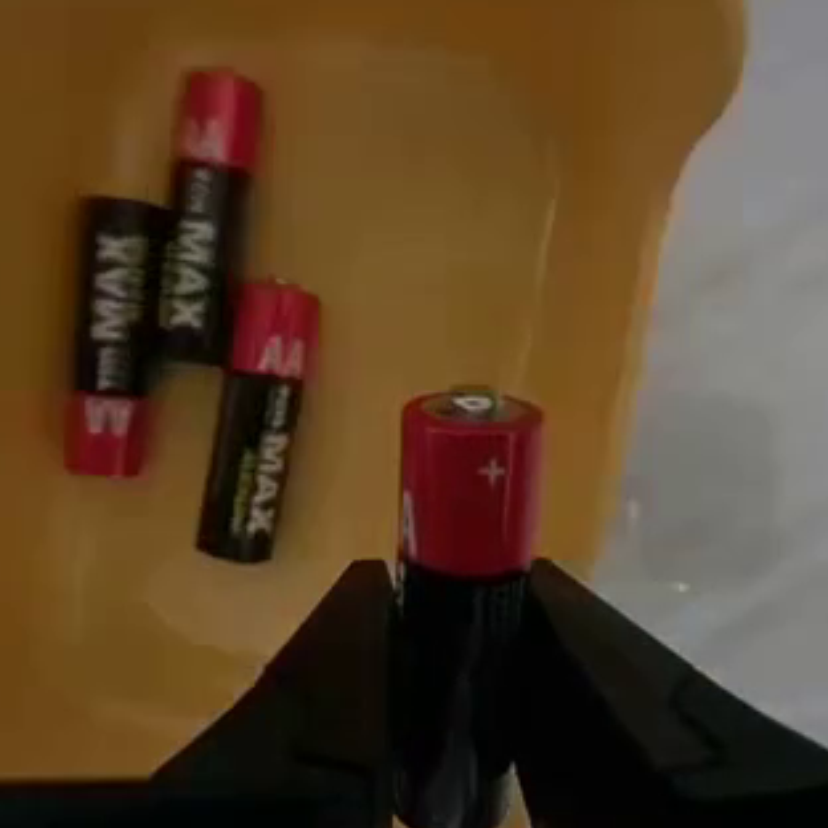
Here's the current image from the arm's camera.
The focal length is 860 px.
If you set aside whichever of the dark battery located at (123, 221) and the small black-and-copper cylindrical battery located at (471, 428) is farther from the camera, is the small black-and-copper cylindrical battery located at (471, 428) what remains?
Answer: yes
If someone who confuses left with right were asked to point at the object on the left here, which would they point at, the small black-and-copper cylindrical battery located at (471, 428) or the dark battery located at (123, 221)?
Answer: the small black-and-copper cylindrical battery
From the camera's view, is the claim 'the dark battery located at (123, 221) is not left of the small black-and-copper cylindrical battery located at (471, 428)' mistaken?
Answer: yes
